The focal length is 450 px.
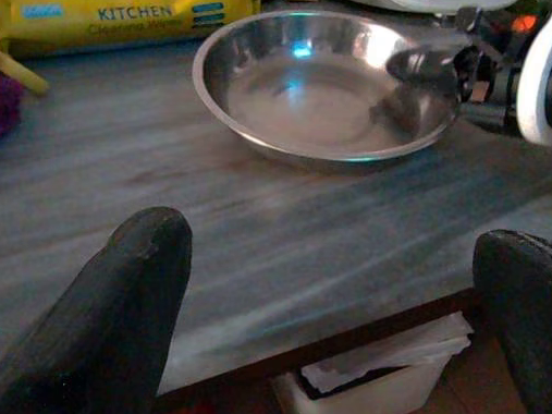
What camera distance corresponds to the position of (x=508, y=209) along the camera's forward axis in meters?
0.21

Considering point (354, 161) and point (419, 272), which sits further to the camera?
point (354, 161)

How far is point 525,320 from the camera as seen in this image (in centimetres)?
7.8

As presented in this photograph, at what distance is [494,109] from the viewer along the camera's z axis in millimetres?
229

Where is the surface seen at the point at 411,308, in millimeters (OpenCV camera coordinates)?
(56, 42, 181)

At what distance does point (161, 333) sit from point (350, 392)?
0.68 meters

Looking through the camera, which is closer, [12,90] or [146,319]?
[146,319]

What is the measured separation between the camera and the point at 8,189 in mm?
227

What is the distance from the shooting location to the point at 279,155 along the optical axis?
22.9 centimetres

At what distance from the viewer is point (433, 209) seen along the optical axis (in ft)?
0.69

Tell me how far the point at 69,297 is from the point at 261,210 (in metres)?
0.15

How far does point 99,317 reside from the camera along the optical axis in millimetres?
64

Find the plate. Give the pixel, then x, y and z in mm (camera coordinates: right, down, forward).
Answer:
(320, 85), at (32, -85, 310)

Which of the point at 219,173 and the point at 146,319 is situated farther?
the point at 219,173

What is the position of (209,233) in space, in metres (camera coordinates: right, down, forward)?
(-0.029, 0.012, 0.198)

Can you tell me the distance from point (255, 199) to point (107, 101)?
6.26 inches

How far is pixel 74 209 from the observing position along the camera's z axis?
214mm

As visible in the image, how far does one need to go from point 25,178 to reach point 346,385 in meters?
0.57
